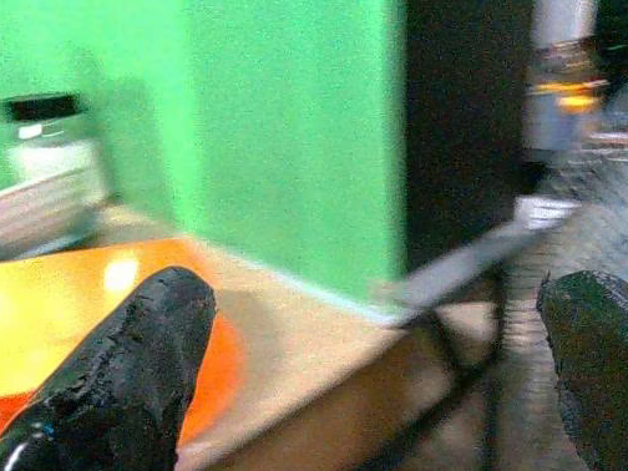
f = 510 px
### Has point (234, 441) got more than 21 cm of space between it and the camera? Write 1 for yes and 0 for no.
1

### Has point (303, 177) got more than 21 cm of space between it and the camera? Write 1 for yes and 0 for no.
1

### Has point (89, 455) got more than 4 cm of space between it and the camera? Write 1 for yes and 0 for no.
1

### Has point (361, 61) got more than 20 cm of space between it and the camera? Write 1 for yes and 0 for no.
1

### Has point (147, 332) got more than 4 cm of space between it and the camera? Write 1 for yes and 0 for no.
1

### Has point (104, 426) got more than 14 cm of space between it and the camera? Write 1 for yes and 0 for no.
0

